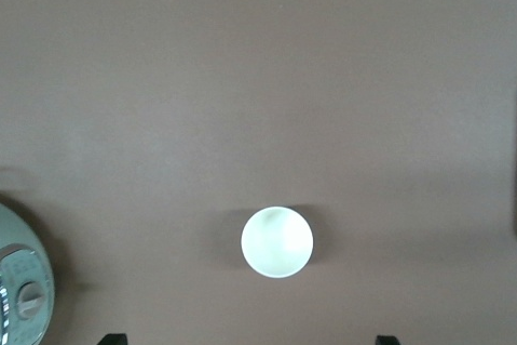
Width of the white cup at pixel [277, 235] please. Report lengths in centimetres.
7.9 centimetres
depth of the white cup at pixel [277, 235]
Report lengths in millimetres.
485 millimetres
